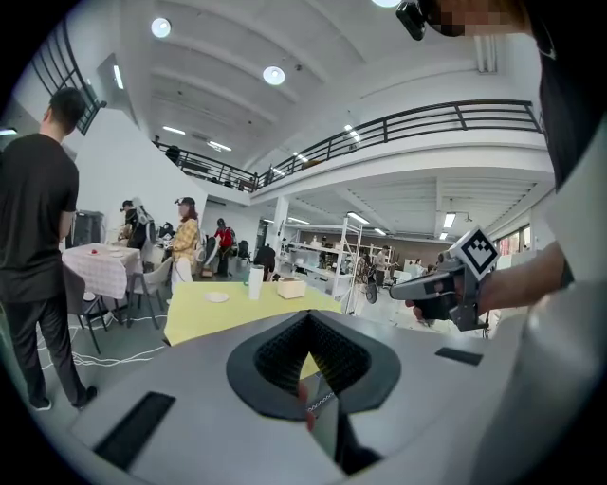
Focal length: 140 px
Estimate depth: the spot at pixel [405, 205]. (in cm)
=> 328.9
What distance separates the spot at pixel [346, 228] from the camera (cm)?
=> 239.0
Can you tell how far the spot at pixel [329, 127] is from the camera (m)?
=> 4.381
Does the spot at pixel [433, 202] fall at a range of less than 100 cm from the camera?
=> No.
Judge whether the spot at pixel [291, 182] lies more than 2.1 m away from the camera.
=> Yes.
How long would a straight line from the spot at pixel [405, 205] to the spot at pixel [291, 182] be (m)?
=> 3.041
